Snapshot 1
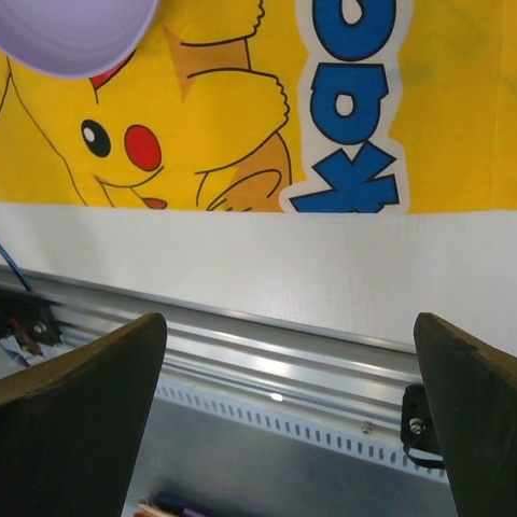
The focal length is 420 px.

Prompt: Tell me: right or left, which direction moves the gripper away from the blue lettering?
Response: left

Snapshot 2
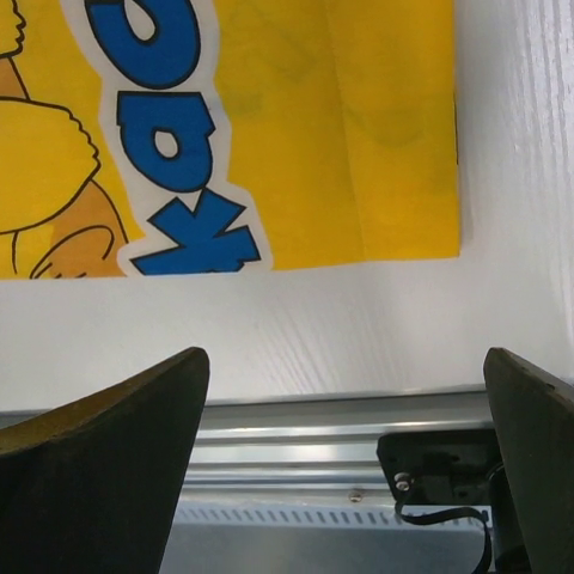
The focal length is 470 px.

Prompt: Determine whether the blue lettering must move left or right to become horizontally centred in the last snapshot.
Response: right

